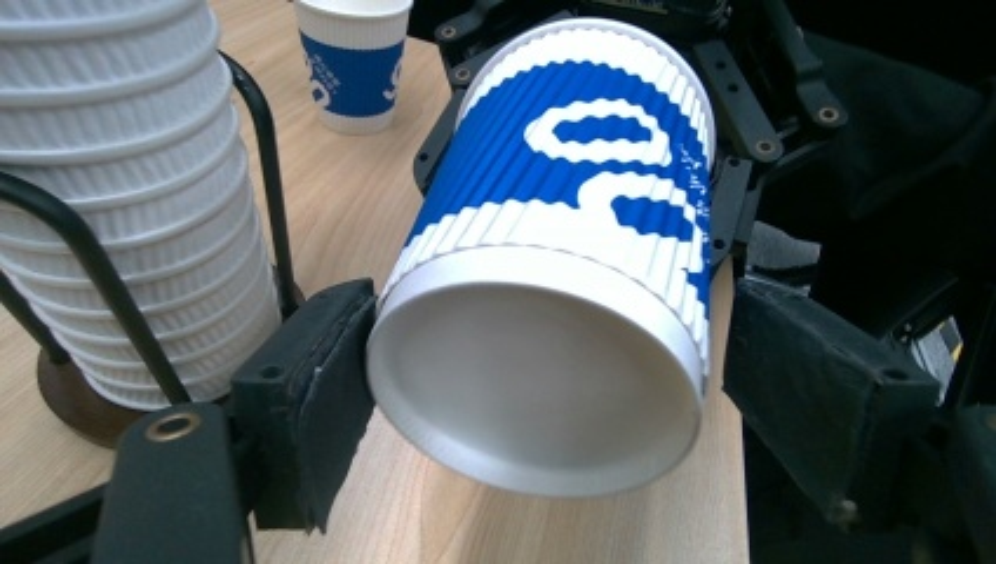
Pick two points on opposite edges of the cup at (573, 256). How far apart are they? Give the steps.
Real size ~ 4.6 cm
Edge pixels: (402, 253), (705, 260)
Size in pixels = sqrt((705 - 402)**2 + (260 - 253)**2) = 303 px
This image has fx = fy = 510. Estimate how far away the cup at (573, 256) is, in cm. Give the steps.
Depth = focal length * real size / size in pixels = 510 * 4.6 / 303 = 7.7 cm
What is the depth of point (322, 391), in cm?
7.2
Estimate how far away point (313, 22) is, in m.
0.326
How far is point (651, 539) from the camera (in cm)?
21.4
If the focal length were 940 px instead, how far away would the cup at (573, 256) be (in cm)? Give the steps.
Depth = focal length * real size / size in pixels = 940 * 4.6 / 303 = 14.3 cm
